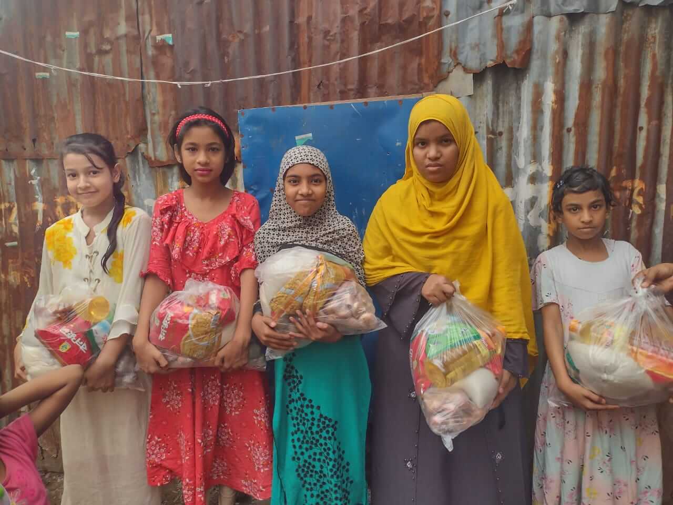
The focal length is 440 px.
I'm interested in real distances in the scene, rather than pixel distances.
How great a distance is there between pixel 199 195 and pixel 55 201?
6.02 feet

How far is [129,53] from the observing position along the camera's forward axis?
10.4ft

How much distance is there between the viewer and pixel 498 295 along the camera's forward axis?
1.90 meters

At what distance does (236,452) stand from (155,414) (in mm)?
449

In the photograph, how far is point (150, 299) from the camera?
2.15 meters

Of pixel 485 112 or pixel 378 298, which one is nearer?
pixel 378 298

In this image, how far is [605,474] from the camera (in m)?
2.00

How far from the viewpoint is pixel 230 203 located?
225 cm

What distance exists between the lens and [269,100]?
2990mm

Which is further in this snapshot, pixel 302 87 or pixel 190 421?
pixel 302 87

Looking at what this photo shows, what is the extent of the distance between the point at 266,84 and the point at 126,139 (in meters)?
1.13

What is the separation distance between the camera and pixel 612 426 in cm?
201

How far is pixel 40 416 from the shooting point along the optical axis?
5.86ft

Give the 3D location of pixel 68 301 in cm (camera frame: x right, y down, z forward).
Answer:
(-126, 23, 209)

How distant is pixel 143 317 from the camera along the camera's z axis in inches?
82.7

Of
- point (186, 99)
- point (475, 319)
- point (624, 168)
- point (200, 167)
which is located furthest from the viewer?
point (186, 99)

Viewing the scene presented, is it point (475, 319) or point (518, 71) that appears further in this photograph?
point (518, 71)

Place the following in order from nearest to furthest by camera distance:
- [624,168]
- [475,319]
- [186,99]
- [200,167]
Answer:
[475,319] → [200,167] → [624,168] → [186,99]

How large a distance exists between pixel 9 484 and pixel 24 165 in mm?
2627

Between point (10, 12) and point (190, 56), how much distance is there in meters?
1.44

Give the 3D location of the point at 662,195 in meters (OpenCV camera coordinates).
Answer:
(1.83, -0.32, 2.50)

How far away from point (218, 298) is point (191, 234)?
0.40 meters

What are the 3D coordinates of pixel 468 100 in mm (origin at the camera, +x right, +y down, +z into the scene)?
(796, -920, 2688)
